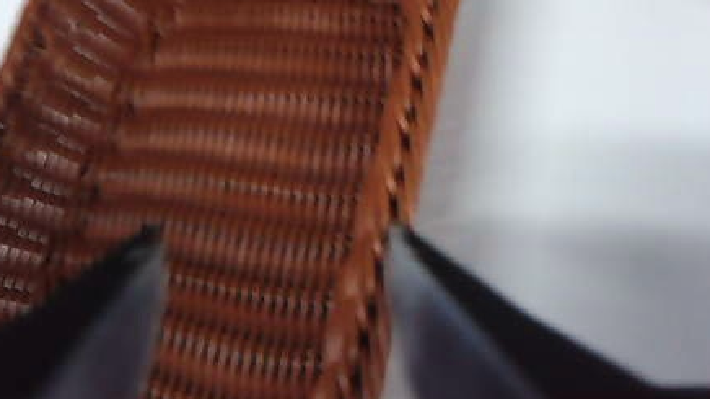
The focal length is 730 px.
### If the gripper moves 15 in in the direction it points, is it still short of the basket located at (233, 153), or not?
No

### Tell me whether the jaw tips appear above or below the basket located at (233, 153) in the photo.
The jaw tips appear below the basket located at (233, 153) in the photo.

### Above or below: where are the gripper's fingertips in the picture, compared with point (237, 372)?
The gripper's fingertips appear above point (237, 372) in the picture.

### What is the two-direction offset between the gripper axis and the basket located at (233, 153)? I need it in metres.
It's 0.019 m left and 0.069 m down in the gripper's frame.

